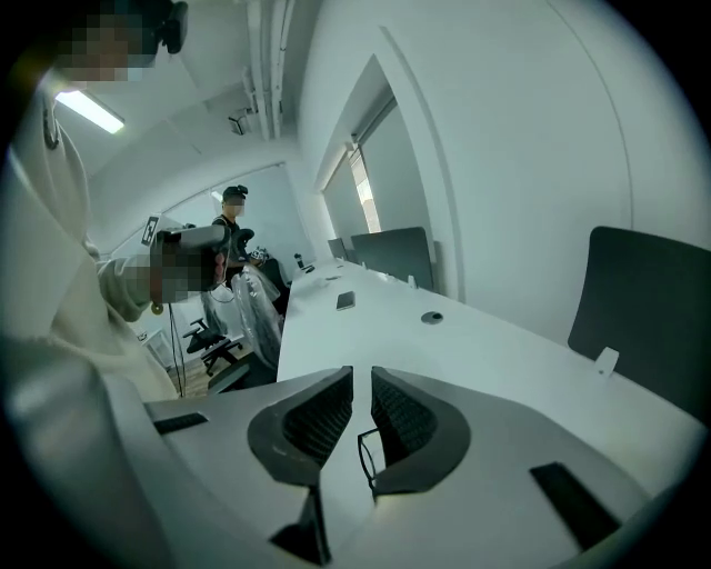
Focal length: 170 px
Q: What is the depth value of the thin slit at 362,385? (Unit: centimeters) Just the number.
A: 32.8
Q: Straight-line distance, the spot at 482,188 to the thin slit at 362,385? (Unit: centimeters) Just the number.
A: 57.8
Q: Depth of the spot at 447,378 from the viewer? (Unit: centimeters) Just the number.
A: 28.0
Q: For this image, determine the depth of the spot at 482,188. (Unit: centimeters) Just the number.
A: 35.5
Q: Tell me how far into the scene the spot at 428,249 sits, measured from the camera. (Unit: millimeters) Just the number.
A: 535
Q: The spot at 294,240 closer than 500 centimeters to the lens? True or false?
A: True
